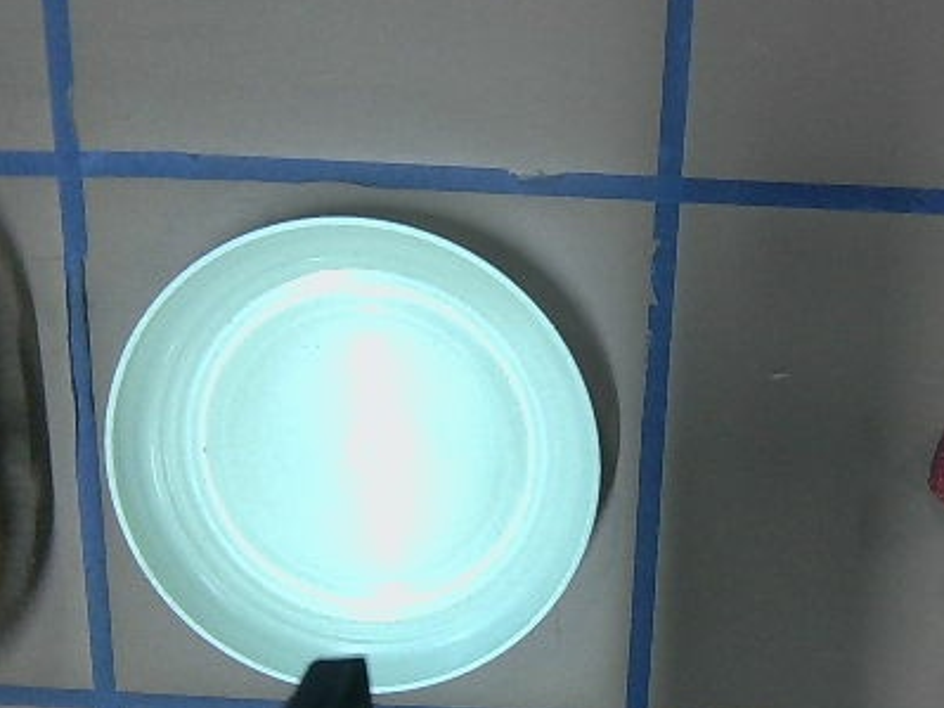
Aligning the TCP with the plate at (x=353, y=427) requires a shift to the left.
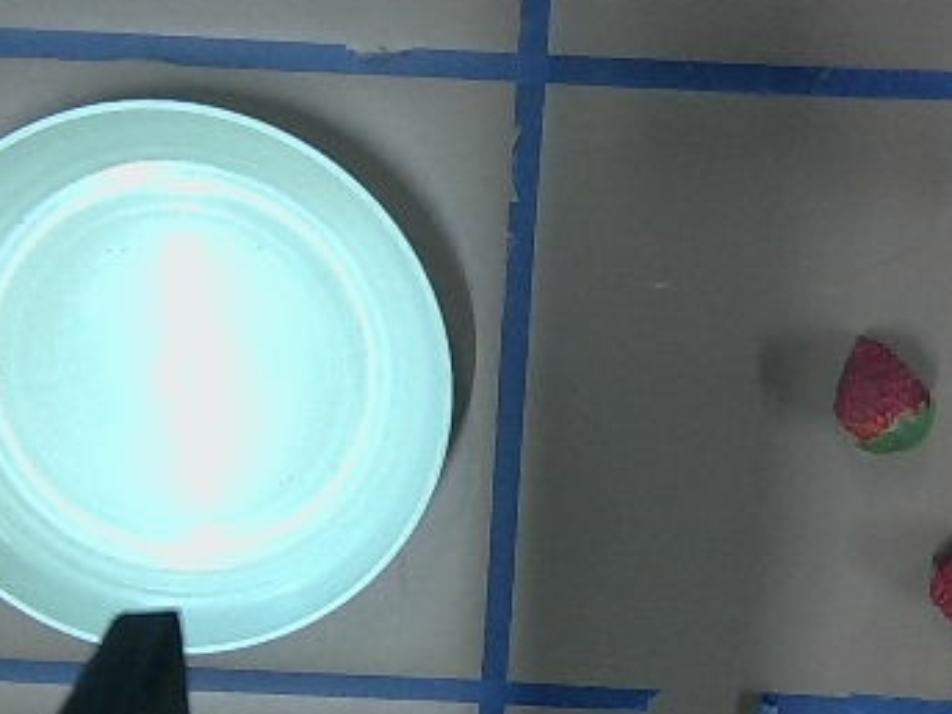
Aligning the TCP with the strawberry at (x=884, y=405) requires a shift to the right.
